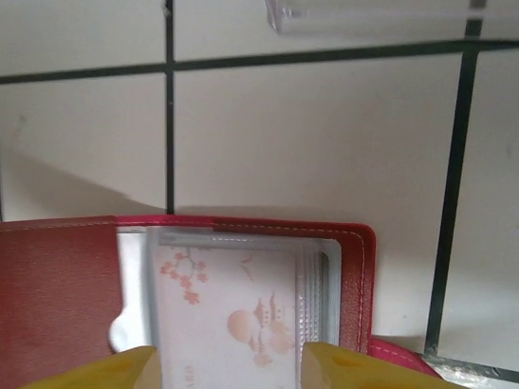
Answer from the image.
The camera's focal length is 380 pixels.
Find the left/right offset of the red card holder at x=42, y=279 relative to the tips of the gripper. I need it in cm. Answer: Roughly 7.3cm left.
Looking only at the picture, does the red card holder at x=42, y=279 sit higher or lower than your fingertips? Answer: In the picture, the red card holder at x=42, y=279 appears higher than the fingertips.
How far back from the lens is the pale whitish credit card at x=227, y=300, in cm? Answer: That's 14.0cm.
